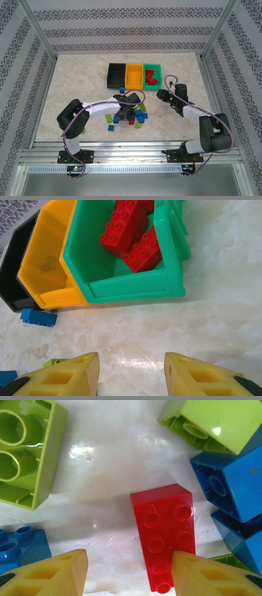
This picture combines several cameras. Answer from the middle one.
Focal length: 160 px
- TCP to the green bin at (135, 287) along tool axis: 8.2cm
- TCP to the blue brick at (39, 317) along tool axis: 16.3cm
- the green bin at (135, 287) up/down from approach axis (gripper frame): up by 1.3cm
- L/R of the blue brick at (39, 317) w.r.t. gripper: left
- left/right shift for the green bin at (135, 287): right by 0.4cm
